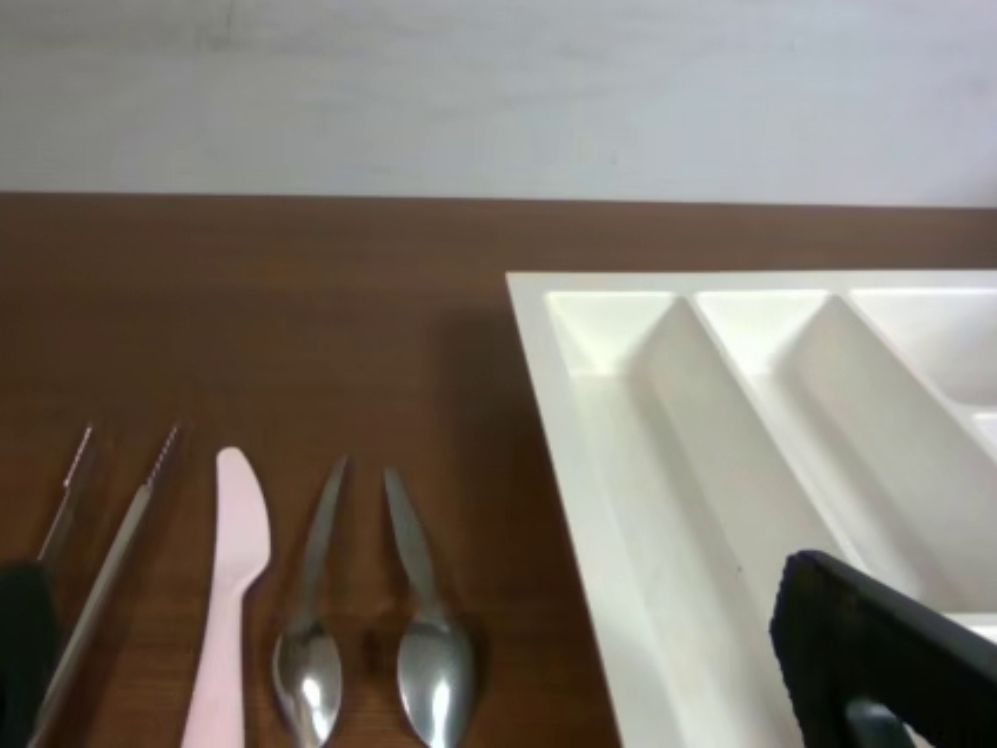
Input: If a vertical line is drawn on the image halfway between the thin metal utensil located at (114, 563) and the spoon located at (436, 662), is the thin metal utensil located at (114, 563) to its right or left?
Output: Left
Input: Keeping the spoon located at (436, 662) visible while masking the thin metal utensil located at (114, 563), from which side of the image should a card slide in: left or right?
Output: Left
